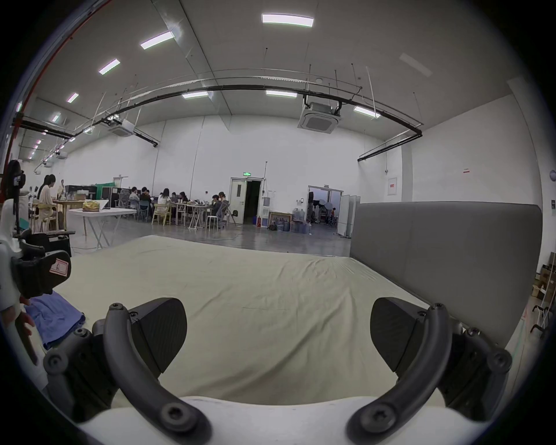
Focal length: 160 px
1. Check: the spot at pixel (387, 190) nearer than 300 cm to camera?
No
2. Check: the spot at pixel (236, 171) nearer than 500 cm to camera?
No
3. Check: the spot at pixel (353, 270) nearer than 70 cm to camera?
No
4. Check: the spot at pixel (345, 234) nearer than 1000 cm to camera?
Yes
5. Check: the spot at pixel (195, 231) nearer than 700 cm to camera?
Yes
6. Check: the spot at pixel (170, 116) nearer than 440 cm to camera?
No
